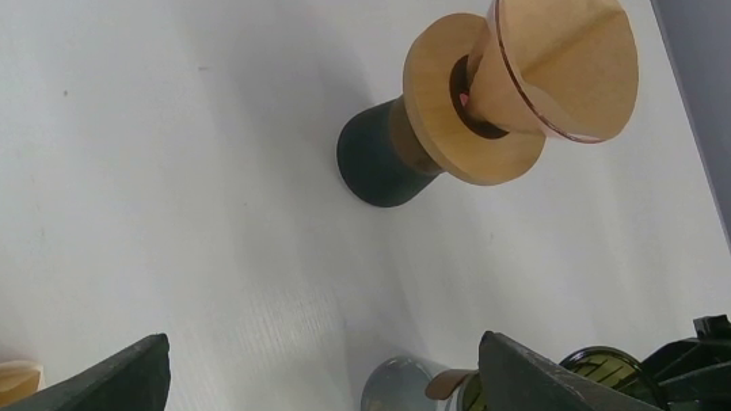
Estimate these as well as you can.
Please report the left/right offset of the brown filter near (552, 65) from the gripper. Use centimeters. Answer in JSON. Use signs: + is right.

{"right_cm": 14.8}

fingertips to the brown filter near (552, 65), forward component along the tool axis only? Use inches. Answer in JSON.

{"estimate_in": 9.6}

